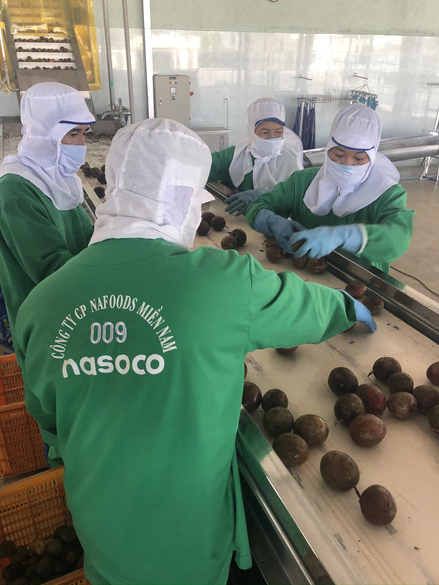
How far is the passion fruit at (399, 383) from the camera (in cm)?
135.3
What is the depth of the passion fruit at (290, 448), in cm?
116.1
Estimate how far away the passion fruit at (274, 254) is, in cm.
226.8
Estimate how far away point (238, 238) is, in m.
2.473
